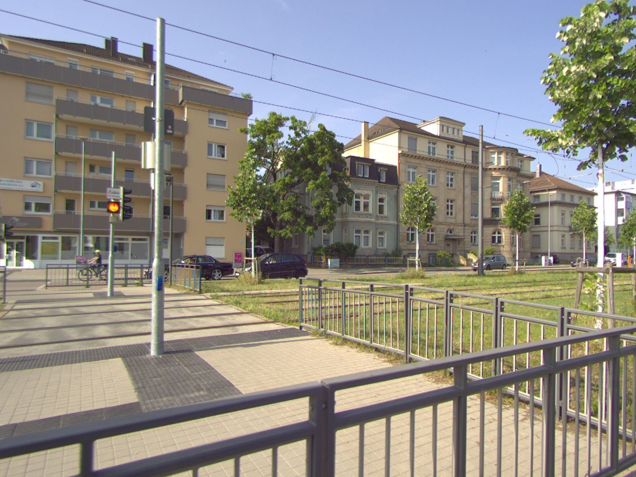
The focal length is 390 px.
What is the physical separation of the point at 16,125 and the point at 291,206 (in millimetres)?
22508

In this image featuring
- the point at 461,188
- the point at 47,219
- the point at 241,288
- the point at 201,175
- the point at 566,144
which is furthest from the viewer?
the point at 461,188

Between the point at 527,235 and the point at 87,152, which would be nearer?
the point at 87,152

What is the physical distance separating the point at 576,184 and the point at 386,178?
48.2 metres

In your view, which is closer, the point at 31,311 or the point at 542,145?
the point at 542,145

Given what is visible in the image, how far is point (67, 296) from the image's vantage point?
461 inches

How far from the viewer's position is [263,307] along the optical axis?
10035mm

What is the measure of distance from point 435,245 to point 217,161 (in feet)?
100

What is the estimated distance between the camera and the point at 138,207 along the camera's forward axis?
3369 centimetres

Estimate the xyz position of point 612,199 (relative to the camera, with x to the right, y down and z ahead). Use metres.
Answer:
(58.33, -7.51, 77.85)

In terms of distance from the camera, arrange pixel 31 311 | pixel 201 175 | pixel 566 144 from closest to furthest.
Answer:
pixel 566 144 < pixel 31 311 < pixel 201 175

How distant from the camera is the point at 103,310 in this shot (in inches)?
376

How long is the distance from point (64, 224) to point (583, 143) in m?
33.1

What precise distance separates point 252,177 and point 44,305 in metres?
9.33

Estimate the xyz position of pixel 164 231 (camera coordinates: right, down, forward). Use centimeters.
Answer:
(-1355, -55, 3472)

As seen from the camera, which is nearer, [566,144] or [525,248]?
[566,144]

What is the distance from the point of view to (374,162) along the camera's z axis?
47.4 meters

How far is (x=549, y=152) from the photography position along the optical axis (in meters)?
6.73

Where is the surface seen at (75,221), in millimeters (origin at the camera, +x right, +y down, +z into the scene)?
(-18464, -1194, 30000)

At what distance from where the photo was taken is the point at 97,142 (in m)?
30.8

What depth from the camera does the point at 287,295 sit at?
43.3 ft

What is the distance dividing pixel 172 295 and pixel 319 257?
101 feet

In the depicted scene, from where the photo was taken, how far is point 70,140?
98.1 ft
